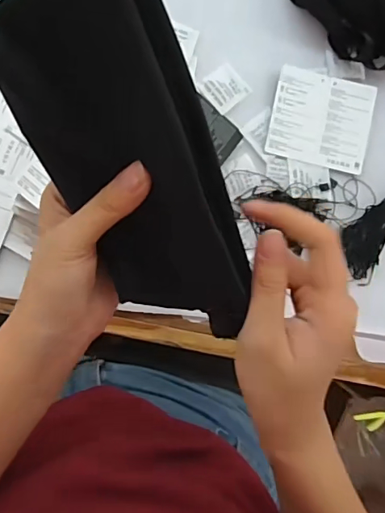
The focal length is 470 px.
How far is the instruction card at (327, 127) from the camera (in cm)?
46.4
